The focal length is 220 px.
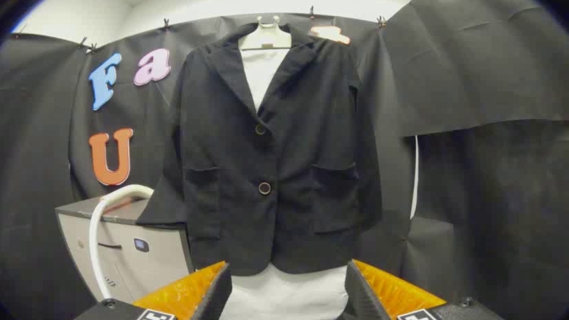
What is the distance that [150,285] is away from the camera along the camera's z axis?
442mm

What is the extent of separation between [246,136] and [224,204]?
0.517 feet

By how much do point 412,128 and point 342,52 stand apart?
0.52 m

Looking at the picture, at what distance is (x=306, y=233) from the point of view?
1.347ft

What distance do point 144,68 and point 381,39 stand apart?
4.090ft

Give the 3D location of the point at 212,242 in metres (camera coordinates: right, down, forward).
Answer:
(-0.142, 0.180, 0.392)

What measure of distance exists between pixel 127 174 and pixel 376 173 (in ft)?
3.36

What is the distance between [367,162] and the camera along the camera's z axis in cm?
50.4

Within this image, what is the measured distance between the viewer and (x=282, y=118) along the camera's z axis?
1.464 ft

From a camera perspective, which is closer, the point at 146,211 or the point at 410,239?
the point at 146,211

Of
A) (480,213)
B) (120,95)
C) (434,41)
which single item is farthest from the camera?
(120,95)

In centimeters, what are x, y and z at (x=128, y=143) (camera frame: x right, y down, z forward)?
(-73.0, -10.5, 85.4)

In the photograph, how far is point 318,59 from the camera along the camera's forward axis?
47.3 cm

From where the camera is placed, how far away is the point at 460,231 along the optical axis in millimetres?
610

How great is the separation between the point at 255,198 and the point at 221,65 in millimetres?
340

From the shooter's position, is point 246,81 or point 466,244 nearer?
point 246,81

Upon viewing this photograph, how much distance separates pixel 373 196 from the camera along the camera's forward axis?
51.2 centimetres

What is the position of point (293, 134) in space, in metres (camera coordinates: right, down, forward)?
(0.017, -0.058, 0.442)

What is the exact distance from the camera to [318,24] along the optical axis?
0.98 m

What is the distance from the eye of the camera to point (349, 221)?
16.74 inches

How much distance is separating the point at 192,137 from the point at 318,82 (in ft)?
0.99

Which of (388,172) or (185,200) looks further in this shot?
(388,172)

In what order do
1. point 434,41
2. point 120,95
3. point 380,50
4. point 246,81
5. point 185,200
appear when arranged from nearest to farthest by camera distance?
point 185,200, point 246,81, point 434,41, point 120,95, point 380,50
